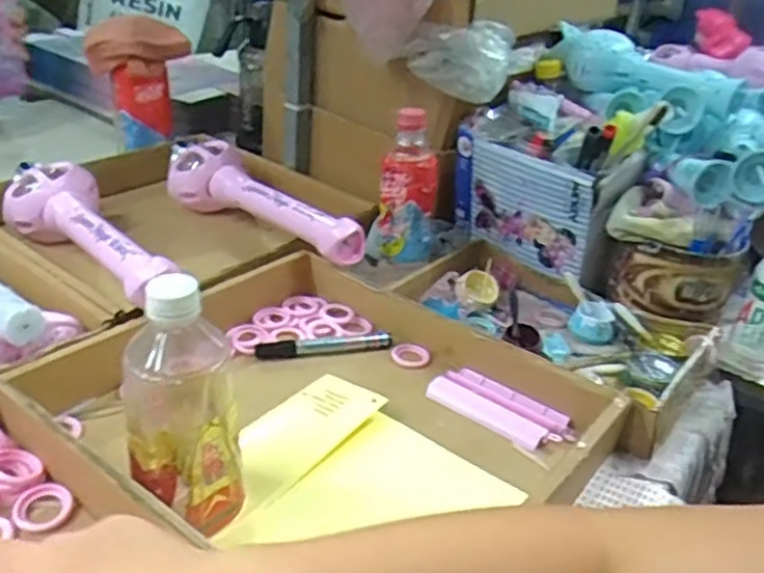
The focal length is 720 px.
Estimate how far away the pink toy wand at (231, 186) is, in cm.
86.2
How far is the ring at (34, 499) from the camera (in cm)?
49.3
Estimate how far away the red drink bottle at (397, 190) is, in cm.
78.5
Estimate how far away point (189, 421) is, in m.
0.430
